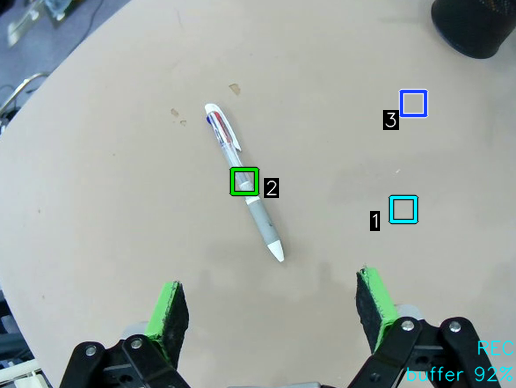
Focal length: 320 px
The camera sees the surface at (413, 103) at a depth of 239 mm.
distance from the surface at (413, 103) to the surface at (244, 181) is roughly 156 mm
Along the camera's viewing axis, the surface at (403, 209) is 233 mm out.
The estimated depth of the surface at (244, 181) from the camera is 248 mm.
